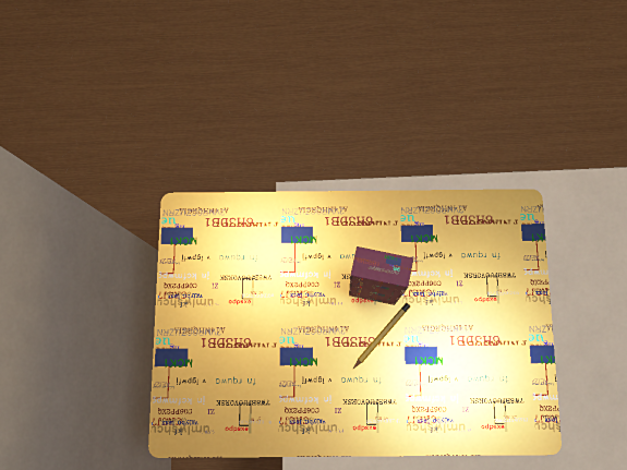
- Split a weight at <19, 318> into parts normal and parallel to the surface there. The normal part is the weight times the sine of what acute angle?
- about 0 degrees
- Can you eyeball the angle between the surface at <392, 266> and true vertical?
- about 90 degrees
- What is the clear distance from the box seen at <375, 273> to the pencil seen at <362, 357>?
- about 11 mm
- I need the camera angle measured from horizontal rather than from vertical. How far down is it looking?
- about 76 degrees
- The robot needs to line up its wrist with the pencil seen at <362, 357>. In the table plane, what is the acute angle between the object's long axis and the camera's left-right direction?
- about 48 degrees
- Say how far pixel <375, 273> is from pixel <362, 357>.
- about 212 mm
